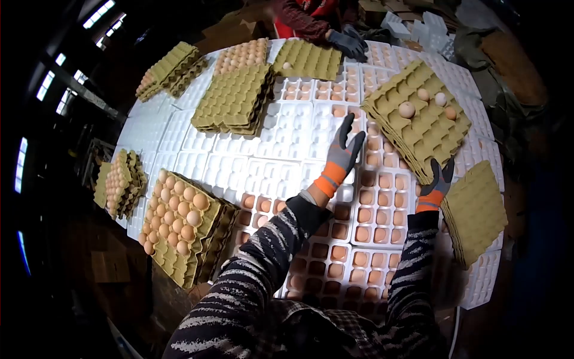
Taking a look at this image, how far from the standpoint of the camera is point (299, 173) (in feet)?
2.104

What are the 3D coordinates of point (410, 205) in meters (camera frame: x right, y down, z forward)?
(0.368, 0.091, 0.498)

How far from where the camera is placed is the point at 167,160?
28.50 inches

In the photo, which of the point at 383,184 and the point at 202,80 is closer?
the point at 383,184

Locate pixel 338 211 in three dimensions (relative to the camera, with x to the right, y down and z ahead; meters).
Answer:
(0.136, 0.106, 0.554)

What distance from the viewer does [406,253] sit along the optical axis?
1.201 ft

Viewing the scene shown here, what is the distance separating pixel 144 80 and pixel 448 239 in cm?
191.1

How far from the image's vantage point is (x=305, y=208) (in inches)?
13.88

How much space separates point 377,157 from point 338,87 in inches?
13.08

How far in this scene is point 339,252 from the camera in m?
0.531

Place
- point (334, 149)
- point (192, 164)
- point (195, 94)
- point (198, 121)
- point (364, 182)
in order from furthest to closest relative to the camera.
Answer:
1. point (195, 94)
2. point (192, 164)
3. point (198, 121)
4. point (364, 182)
5. point (334, 149)

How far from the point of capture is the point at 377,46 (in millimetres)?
698

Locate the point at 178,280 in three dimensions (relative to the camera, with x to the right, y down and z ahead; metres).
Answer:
(-0.338, 0.301, 0.392)

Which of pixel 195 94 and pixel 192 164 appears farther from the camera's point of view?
pixel 195 94

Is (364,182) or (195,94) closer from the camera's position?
(364,182)

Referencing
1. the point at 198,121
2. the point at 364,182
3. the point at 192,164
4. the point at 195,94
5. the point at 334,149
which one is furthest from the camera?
the point at 195,94

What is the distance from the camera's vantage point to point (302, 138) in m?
0.684

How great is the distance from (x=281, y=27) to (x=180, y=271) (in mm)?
1180

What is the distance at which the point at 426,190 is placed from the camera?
39.0 centimetres

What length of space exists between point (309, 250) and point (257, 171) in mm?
344

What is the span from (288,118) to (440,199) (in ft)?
1.989

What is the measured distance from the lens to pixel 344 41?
58.4cm

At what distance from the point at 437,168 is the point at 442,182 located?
41 mm
